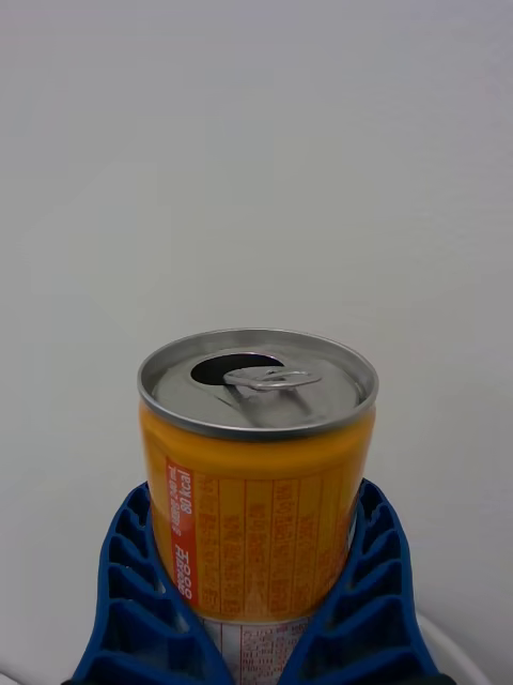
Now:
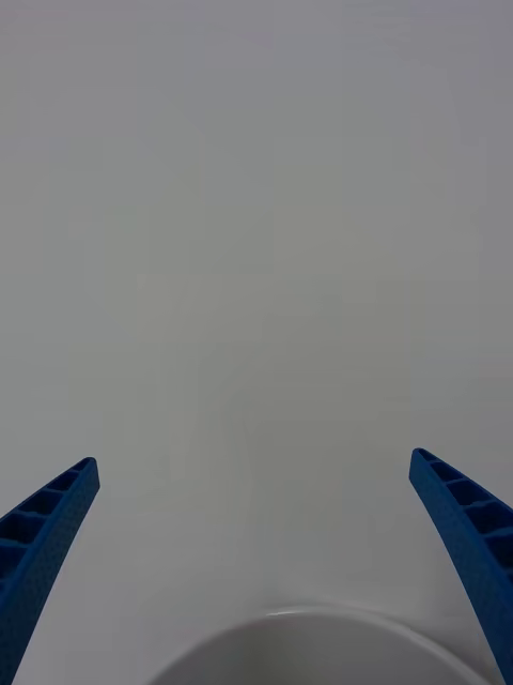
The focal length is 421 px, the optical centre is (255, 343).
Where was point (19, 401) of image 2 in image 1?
out of view
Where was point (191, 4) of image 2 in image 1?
out of view
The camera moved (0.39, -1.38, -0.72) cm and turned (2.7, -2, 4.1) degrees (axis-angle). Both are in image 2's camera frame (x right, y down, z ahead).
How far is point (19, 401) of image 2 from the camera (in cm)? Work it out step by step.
Match in image 1: out of view, so can't triangulate
Depth by eye ≈ 34.8 cm
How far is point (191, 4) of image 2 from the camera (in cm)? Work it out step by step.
Match in image 1: out of view, so can't triangulate
Depth by eye ≈ 27.8 cm
